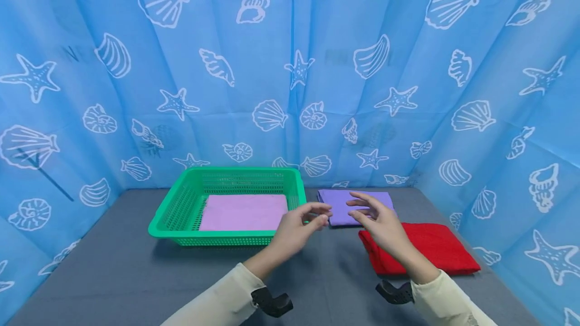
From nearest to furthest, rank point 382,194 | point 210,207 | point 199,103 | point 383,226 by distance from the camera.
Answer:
point 383,226, point 199,103, point 210,207, point 382,194

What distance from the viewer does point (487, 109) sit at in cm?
55.8

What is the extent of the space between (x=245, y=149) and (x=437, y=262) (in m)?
0.578

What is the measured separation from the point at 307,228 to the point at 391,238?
13.9cm

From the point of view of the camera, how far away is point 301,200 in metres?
0.558

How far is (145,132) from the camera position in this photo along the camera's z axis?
59.4 centimetres

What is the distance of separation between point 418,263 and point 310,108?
43.7 centimetres

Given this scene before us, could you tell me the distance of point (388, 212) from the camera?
387mm

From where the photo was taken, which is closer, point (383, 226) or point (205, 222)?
point (383, 226)

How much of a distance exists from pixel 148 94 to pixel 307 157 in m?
0.459

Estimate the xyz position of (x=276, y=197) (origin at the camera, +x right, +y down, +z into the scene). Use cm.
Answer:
(-2.9, 12.3, 66.2)

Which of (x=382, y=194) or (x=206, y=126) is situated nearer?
(x=206, y=126)

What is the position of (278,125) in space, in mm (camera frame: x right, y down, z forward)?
(-21, -114, 599)

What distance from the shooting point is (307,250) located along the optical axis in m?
0.537

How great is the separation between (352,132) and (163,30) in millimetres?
511

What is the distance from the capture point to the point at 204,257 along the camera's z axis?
52.0cm

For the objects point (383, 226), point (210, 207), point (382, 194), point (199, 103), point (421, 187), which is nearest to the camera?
point (383, 226)

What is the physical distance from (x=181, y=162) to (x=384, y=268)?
2.053 ft

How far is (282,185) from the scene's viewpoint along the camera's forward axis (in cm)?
69.0

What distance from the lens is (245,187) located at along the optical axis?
0.713 metres

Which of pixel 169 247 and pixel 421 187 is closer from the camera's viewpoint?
pixel 169 247

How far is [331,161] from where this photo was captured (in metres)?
0.675

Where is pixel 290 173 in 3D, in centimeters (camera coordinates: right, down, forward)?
(1.3, 4.0, 67.0)
